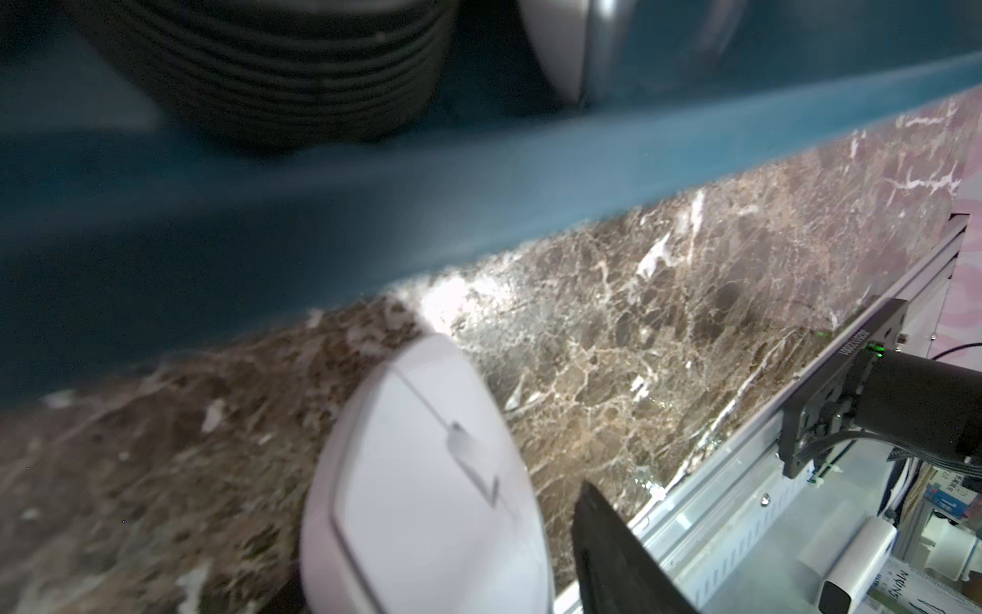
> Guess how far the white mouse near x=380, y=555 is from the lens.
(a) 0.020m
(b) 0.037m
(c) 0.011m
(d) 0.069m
d
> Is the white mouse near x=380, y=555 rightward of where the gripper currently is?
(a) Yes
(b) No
b
